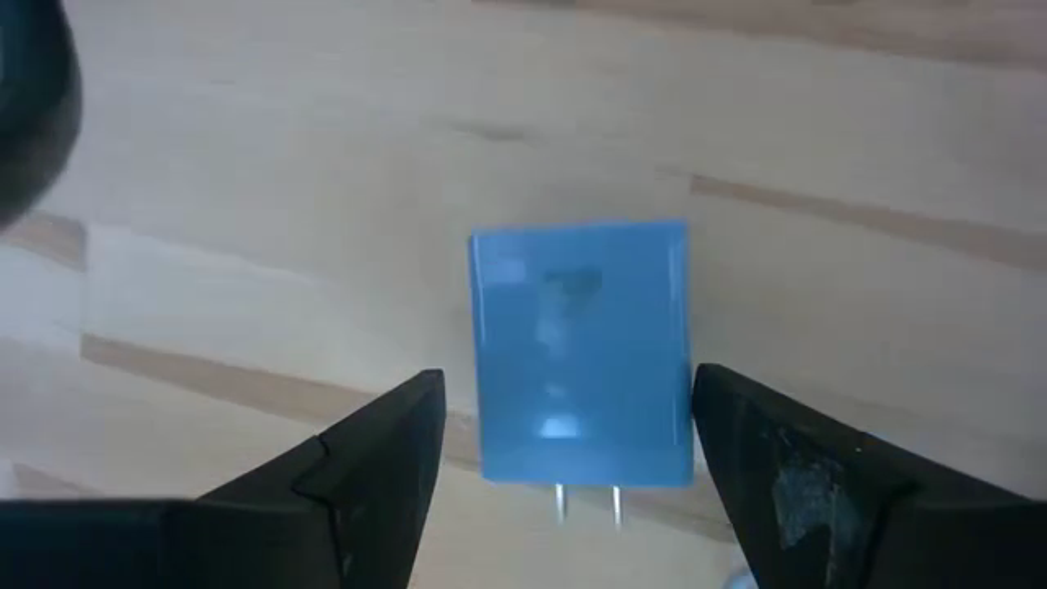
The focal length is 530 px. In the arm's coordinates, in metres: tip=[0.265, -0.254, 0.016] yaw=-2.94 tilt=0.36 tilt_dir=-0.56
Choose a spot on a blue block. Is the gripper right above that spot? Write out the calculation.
Blue block: at (579, 285)
Where the gripper would land: (575, 392)
Error right in the image: about 0.003 m
Error up in the image: about 0.023 m
Image right, in the arm's axes = (cos(yaw), sin(yaw)) = (cos(-2.94), sin(-2.94)) = (-0.980, -0.200)
Image up, in the arm's axes = (-sin(yaw), cos(yaw)) = (0.200, -0.980)
Move = error right * image right + error up * image up = 0.003 * (-0.980, -0.200) + 0.023 * (0.200, -0.980) = (0.002, -0.023) m
New position = tip + move = (0.265, -0.254) + (0.002, -0.023) = (0.267, -0.277) m
Distance to move = sqrt(0.002^2 + (-0.023)^2) = 0.023 m
Lined up (within 0.02 m)? 0.023 >= 0.02, so no
